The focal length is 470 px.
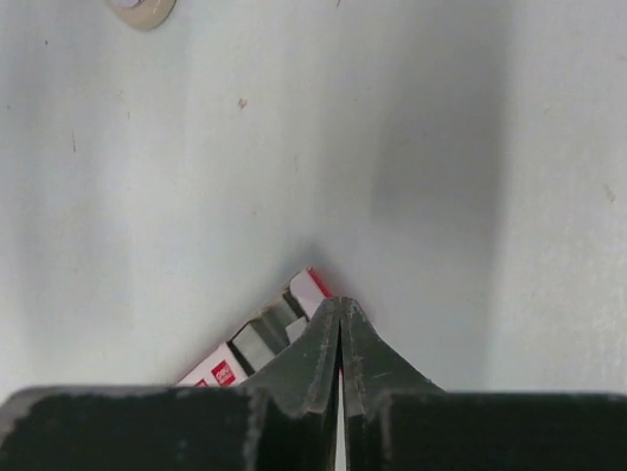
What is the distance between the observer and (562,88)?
14.6cm

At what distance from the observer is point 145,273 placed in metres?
0.233

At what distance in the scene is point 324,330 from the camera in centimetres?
11.1

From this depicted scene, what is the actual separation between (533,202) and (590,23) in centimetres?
5.8

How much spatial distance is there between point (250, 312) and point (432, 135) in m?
0.107

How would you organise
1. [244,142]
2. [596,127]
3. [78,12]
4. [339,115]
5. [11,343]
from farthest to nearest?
[11,343]
[78,12]
[244,142]
[339,115]
[596,127]

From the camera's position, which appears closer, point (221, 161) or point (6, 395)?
point (221, 161)

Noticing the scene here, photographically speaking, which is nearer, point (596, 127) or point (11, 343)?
point (596, 127)

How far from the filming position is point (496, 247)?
15.7 centimetres

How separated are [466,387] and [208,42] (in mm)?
179

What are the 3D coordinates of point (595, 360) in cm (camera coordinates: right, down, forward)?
(9.3, 4.1, 14.4)

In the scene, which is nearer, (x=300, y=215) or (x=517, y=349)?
(x=517, y=349)

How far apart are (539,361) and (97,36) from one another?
248mm

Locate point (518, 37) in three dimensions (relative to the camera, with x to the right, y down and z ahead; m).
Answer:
(0.068, -0.066, 0.152)

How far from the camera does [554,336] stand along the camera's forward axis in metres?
0.150

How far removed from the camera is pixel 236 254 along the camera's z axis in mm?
208

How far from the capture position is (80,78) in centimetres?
24.7

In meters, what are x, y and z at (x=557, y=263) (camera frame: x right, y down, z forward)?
(0.081, 0.009, 0.149)

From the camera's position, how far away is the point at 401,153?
172mm

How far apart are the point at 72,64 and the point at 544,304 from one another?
25.0 cm

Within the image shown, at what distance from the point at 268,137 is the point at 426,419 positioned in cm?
17.6

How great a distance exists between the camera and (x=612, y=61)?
0.457 ft

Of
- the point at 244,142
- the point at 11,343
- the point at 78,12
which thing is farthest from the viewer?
the point at 11,343
